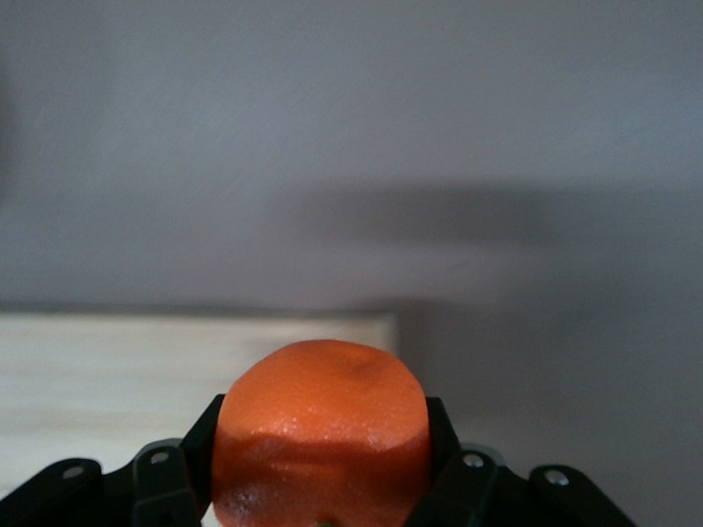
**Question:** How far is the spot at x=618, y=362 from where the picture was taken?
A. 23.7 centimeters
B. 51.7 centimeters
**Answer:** A

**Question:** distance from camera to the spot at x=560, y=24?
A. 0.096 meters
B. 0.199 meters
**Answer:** B

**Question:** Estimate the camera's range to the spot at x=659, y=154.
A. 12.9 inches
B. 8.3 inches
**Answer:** B

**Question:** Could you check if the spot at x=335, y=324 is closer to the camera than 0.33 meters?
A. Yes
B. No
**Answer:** A

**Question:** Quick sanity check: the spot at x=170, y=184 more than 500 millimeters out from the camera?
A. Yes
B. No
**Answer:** B

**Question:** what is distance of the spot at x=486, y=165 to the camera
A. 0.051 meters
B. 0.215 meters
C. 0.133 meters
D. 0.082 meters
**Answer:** B

